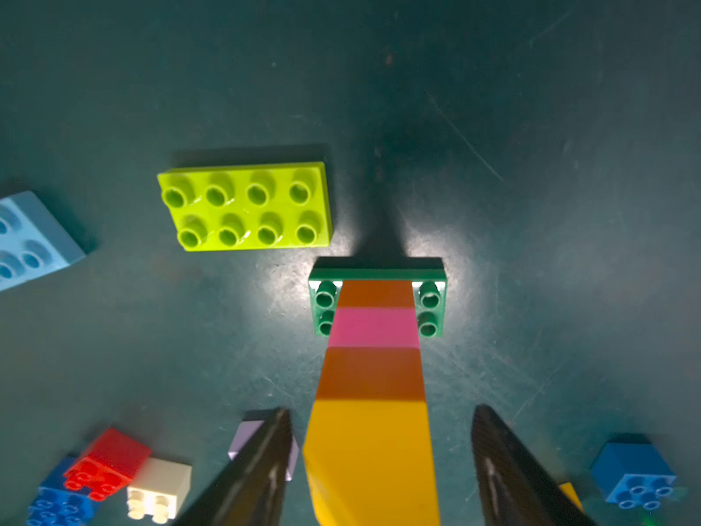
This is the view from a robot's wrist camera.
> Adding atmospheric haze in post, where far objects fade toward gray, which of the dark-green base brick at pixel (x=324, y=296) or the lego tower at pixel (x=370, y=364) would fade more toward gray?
The dark-green base brick.
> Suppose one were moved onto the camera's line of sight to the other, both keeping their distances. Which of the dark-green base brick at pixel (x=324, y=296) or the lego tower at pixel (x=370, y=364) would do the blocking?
The lego tower.
